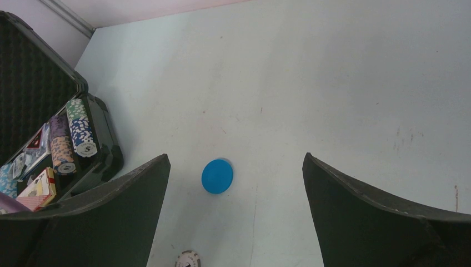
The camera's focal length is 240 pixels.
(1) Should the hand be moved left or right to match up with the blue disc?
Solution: left
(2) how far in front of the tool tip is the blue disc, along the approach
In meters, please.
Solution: 0.09
